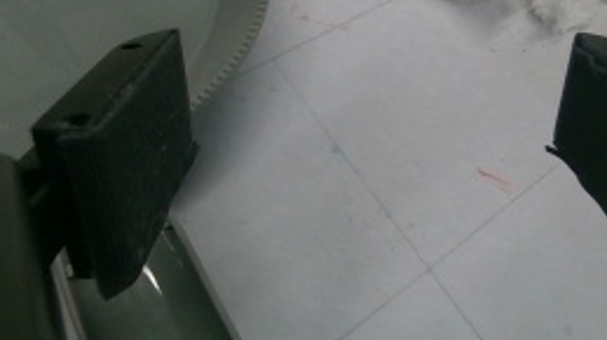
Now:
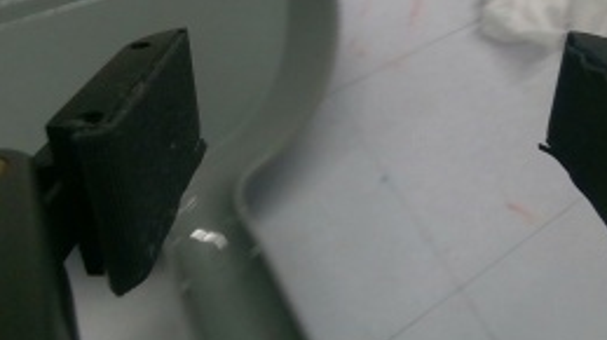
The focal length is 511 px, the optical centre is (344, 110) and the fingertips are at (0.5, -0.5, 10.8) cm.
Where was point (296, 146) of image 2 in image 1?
[228, 118]
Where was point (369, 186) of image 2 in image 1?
[317, 159]
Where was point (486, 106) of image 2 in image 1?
[448, 67]
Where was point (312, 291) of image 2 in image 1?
[252, 282]
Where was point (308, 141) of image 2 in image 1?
[243, 113]
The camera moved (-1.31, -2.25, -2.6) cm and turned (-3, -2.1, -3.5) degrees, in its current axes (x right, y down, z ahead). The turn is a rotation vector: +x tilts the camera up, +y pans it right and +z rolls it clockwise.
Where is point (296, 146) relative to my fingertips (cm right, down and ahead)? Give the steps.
In image 1: (228, 118)
Lens distortion: small
Corrected for the turn = (228, 118) rotated by (3, 2.1, 3.5) degrees = (248, 85)
Disparity in y = 85 − 146 = -61 px
Pixels from centre = 85 − 110 = -25 px
Depth = (focal length × move down − pixels from centre × move ahead) / disparity = (511 × (-2.25) − (-25) × (-2.6)) / (-61) = (-1149.75 − 65) / (-61) = -1214.75 / (-61) = 19.9 cm
Right of the camera = (x − centre x) × depth / focal length = (296 − 344) × 19.9 / 511 = -1.9 cm
Down from the camera = (y − centre y) × depth / focal length = (146 − 110) × 19.9 / 511 = 1.4 cm
Offset = (right, down, depth) − fingertips = (-1.9, 1.4, 19.9) − (0.5, -0.5, 10.8) = (-2.4, 1.9, 9.1) cm
If I closed now, would that point be between the fingertips? no
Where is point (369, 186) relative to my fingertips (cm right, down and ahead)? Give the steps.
In image 1: (317, 159)
Lens distortion: small
Corrected for the turn = (317, 159) rotated by (3, 2.1, 3.5) degrees = (334, 131)
Disparity in y = 131 − 186 = -55 px
Pixels from centre = 131 − 110 = 21 px
Depth = (focal length × move down − pixels from centre × move ahead) / disparity = (511 × (-2.25) − 21 × (-2.6)) / (-55) = (-1149.75 − (-54.6)) / (-55) = -1095.15 / (-55) = 19.9 cm
Right of the camera = (x − centre x) × depth / focal length = (369 − 344) × 19.9 / 511 = 1.0 cm
Down from the camera = (y − centre y) × depth / focal length = (186 − 110) × 19.9 / 511 = 3.0 cm
Offset = (right, down, depth) − fingertips = (1.0, 3.0, 19.9) − (0.5, -0.5, 10.8) = (0.5, 3.5, 9.1) cm
If I closed now, would that point be between the fingertips? no
